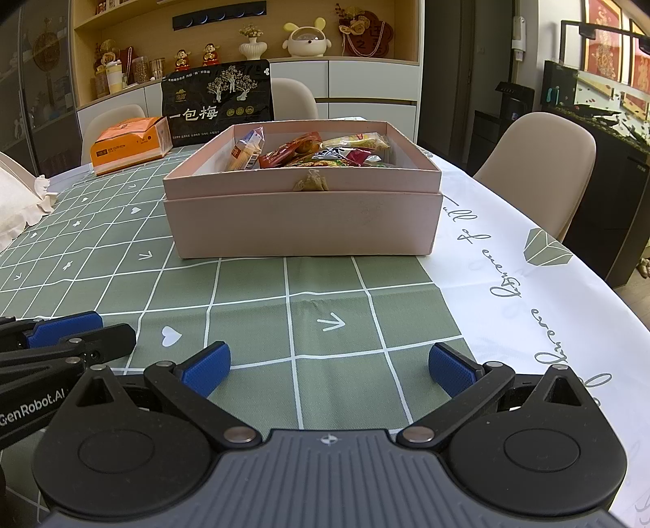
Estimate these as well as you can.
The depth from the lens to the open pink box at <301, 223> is 20.2 cm.
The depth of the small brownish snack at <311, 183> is 18.5 cm.
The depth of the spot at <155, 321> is 16.6 cm.
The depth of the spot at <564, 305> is 16.4 cm.
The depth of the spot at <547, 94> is 133.2 cm.
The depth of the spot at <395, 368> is 14.4 cm.
